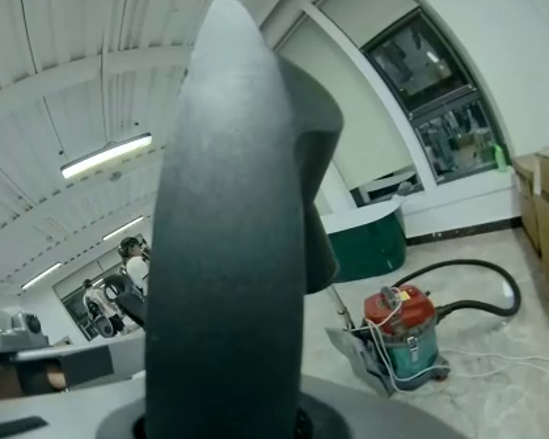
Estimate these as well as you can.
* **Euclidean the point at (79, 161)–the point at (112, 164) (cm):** 109
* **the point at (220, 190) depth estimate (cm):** 5
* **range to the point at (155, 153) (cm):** 298
